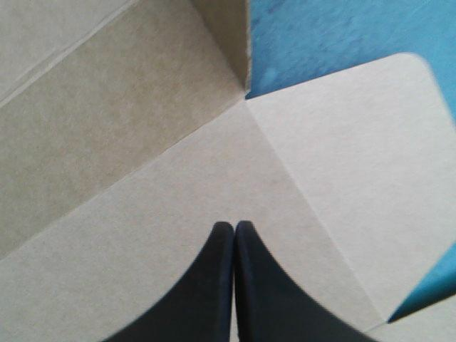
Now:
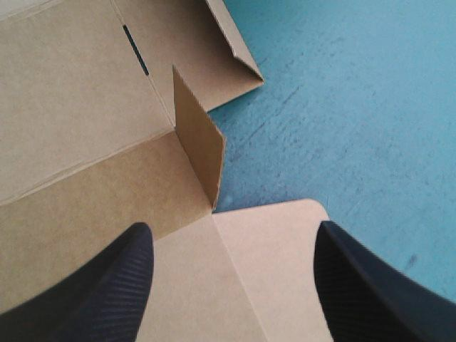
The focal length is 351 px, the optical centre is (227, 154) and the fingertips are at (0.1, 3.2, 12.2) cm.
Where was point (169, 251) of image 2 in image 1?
[192, 159]
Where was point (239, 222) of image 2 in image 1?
[289, 106]
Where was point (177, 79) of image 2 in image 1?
out of view
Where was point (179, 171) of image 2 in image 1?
[189, 41]
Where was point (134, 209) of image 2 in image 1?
[135, 106]
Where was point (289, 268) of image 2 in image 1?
[368, 159]
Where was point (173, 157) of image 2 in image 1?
[178, 19]
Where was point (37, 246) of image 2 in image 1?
[26, 171]
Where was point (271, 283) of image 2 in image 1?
[342, 185]
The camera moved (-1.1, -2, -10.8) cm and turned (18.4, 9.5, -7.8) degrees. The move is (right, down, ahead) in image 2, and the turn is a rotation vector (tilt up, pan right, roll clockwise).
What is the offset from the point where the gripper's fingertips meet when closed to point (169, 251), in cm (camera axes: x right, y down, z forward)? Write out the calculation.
Match in image 1: (192, 159)
Lens distortion: small
Without the rotation = (192, 159) rotated by (-18.4, -9.5, 7.8) degrees = (119, 269)
Shift in x = 119 − 169 = -50 px
Pixels from centre = 119 − 227 = -108 px
Depth = (focal length × move right − pixels from centre × move ahead) ÷ shift = (351 × (-1.1) − (-108) × (-10.8)) ÷ (-50) = (-386.1 − 1166.4) ÷ (-50) = -1552.5 ÷ (-50) = 31.1 cm
Right of the camera = (x − centre x) × depth ÷ focal length = (169 − 227) × 31.1 ÷ 351 = -5.1 cm
Down from the camera = (y − centre y) × depth ÷ focal length = (251 − 154) × 31.1 ÷ 351 = 8.6 cm
Offset = (right, down, depth) − fingertips = (-5.1, 8.6, 31.1) − (0.1, 3.2, 12.2) = (-5.2, 5.4, 18.9) cm
If I closed now, would that point be between the fingertips? no
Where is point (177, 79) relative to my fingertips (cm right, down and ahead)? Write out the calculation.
Match in image 1: out of view, so can't triangulate
Depth ≈ 28.9 cm
Right of the camera = (x − centre x) × depth ÷ focal length = (177 − 227) × 28.9 ÷ 351 = -4.1 cm
Down from the camera = (y − centre y) × depth ÷ focal length = (79 − 154) × 28.9 ÷ 351 = -6.2 cm
Offset = (right, down, depth) − fingertips = (-4.1, -6.2, 28.9) − (0.1, 3.2, 12.2) = (-4.2, -9.4, 16.7) cm
If I closed now, would that point be between the fingertips? no
